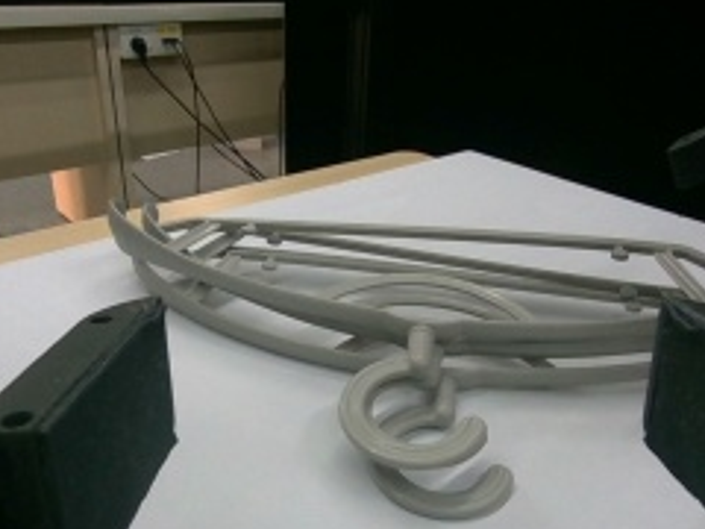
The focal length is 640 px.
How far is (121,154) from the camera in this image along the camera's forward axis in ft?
5.722

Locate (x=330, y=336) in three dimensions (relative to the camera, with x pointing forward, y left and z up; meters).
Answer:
(0.380, 0.013, -0.043)

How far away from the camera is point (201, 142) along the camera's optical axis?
6.082 ft

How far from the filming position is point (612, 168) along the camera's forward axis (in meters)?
1.090

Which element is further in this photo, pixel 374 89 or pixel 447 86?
pixel 374 89

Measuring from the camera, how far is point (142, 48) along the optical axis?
1.654 m

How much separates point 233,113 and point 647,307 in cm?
164.0

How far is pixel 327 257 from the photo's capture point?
0.421 metres

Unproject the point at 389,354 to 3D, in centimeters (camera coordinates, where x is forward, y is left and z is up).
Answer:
(35.6, -2.1, -5.0)

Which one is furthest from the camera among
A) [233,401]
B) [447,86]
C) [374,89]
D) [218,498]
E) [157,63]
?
[157,63]

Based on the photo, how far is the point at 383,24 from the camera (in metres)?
1.493

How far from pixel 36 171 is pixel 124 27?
42.9 centimetres

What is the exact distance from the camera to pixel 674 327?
9.0 cm

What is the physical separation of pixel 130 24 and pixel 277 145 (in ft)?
1.837

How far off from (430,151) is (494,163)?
79.7 cm

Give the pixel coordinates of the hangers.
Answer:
(442, 318)

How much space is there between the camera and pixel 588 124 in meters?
1.110

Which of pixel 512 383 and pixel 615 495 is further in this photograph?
pixel 512 383
